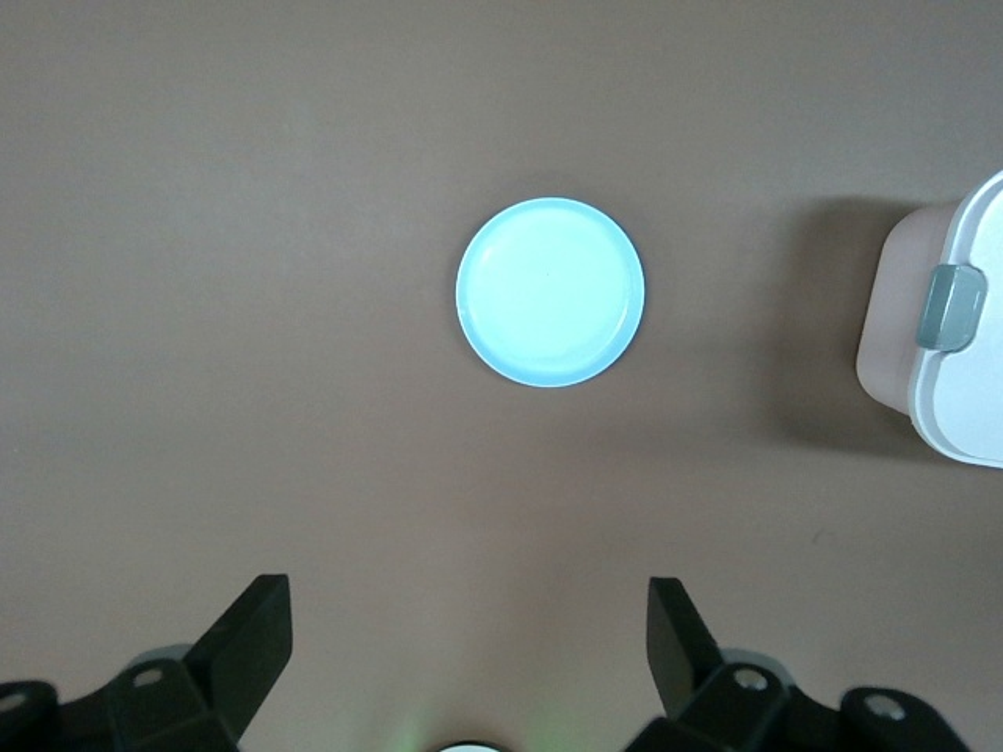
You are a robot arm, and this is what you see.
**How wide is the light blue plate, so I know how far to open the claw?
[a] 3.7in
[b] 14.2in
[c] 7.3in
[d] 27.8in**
c

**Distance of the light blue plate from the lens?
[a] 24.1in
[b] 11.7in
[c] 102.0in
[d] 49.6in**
a

